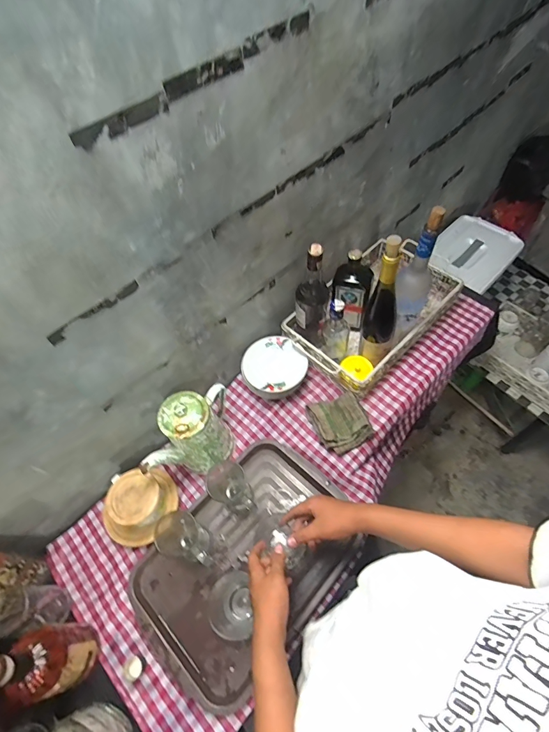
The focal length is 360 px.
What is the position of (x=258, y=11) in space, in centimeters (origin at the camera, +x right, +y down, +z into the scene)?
(-2.0, -43.4, 43.8)

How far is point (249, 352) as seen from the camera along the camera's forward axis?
34.34 inches

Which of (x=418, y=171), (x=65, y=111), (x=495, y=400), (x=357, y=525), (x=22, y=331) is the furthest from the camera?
(x=495, y=400)

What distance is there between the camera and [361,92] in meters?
0.65

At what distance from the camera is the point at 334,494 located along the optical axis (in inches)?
29.78

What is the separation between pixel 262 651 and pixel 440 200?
1.42m

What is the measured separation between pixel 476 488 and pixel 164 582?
50.84 inches

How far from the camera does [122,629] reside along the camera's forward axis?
683mm

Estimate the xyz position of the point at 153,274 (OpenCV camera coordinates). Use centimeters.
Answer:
(-19.0, -14.4, 56.3)

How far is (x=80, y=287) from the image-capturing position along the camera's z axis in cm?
49.0

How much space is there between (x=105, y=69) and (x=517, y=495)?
1802 millimetres

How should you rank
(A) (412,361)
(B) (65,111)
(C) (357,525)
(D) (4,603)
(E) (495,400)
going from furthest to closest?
(E) (495,400) → (A) (412,361) → (D) (4,603) → (C) (357,525) → (B) (65,111)

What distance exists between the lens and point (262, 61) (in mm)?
479

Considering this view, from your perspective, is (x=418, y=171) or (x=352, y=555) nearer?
(x=352, y=555)

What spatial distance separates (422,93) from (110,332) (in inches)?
32.37

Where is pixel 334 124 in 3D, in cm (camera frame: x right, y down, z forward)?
(10.8, -43.9, 65.0)

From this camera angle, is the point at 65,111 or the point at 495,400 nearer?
the point at 65,111

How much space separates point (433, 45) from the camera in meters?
0.70

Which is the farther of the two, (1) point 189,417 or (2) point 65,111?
(1) point 189,417

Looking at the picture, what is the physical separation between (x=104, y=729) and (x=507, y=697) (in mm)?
637

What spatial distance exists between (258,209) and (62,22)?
35.8cm

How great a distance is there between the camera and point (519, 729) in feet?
0.60

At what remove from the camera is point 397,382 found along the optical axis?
34.01 inches
